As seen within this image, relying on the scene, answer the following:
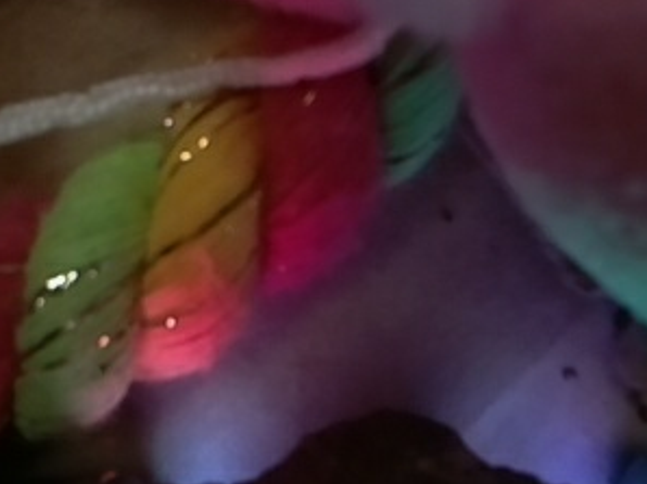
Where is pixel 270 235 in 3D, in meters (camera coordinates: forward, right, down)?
(0.055, -0.004, -0.001)

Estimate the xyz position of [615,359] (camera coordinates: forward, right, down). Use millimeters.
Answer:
(70, 29, 12)

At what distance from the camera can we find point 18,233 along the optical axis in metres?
0.053

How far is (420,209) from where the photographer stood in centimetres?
6.6

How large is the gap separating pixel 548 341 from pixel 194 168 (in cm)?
3.9

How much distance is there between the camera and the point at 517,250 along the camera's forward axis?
6.8cm

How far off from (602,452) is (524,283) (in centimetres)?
2.0

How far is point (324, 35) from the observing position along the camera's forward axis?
0.172 ft

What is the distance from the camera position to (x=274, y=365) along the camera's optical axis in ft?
0.221

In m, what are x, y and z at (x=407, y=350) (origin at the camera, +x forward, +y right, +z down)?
(0.069, 0.008, 0.010)

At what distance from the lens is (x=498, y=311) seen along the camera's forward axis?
6.9 cm

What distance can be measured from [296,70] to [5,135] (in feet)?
0.075

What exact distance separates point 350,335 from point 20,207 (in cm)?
3.1

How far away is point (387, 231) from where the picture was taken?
0.217 feet

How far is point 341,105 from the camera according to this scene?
0.054m

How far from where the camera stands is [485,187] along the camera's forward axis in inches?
2.61
